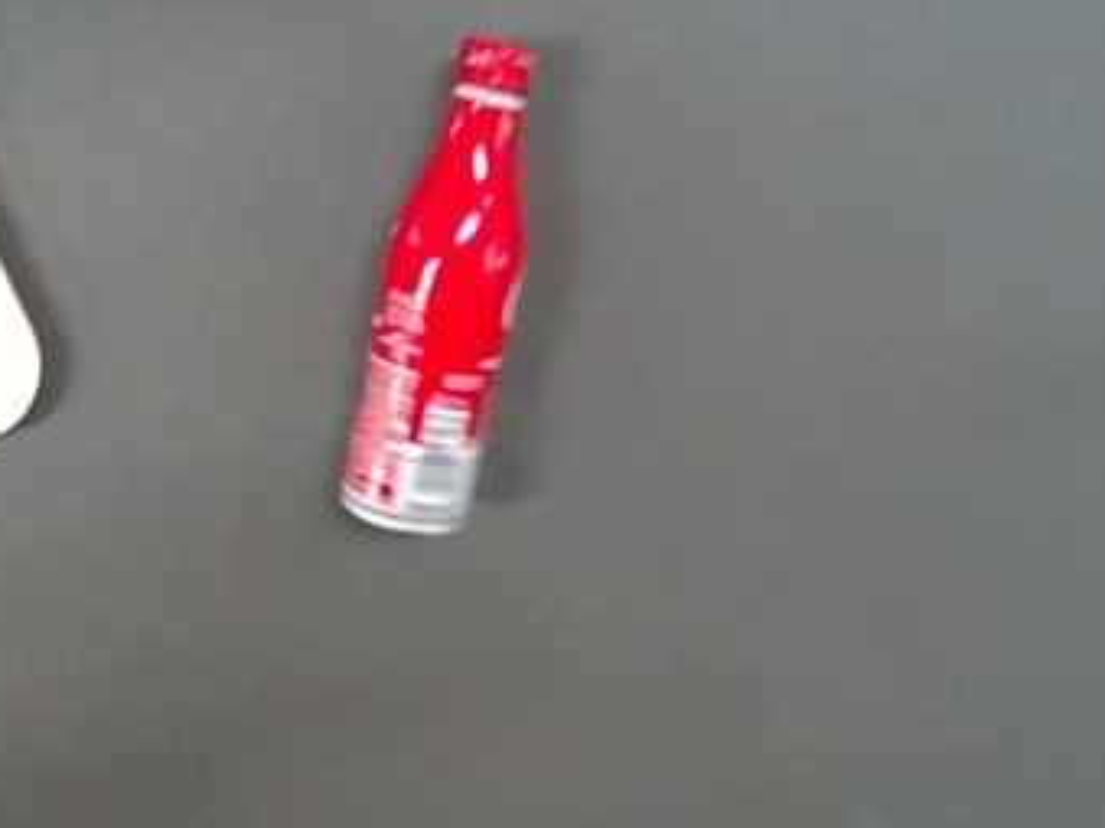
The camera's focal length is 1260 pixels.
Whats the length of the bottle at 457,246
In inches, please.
The estimated length of the bottle at 457,246 is 7.4 inches.
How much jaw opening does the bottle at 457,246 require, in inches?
The true width of the bottle at 457,246 is 2.0 inches.
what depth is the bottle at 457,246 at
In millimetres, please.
The bottle at 457,246 sits 463 millimetres from the camera.
